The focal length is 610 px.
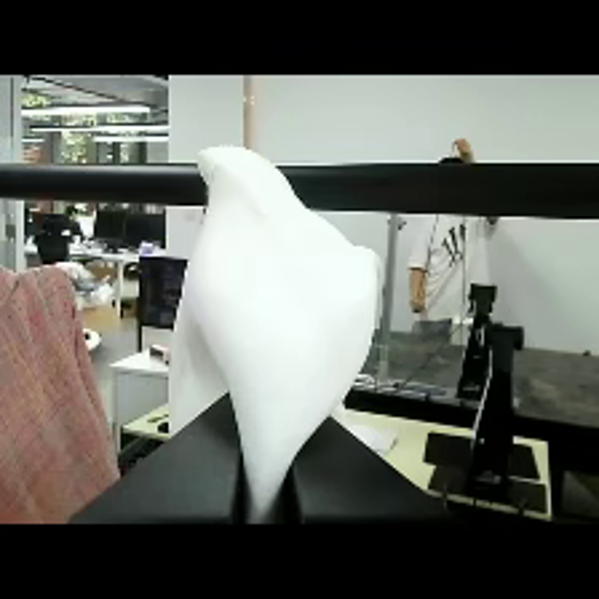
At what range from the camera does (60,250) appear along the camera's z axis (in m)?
4.939

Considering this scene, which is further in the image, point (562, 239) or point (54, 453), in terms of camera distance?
point (562, 239)

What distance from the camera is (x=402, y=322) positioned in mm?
3195

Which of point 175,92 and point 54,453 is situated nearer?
point 54,453

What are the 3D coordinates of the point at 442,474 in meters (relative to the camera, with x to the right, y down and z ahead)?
(0.450, 0.352, 1.507)

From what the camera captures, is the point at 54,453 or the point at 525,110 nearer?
the point at 54,453

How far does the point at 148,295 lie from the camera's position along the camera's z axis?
2.765m

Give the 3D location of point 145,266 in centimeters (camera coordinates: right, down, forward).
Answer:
(-51.2, -29.5, 275.4)

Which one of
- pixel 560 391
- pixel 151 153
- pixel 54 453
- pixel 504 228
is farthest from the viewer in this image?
pixel 151 153

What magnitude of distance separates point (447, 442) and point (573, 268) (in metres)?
1.947

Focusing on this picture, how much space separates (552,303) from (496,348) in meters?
1.994

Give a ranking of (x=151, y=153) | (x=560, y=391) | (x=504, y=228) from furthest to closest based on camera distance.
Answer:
1. (x=151, y=153)
2. (x=504, y=228)
3. (x=560, y=391)

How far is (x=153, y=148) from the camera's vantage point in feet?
15.981

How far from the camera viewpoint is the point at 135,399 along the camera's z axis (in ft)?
8.171

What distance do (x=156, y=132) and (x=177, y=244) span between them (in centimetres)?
118.1

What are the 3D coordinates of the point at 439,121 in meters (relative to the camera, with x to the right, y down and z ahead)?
(0.980, -1.143, 3.337)

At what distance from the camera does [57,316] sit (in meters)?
0.710

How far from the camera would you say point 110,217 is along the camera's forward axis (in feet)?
16.337

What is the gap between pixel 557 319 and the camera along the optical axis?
3.257 meters

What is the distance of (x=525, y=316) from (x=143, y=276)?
203.6cm

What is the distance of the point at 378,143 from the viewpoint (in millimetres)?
3462

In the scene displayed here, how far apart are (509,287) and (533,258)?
19.3cm

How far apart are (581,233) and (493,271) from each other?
46.2cm
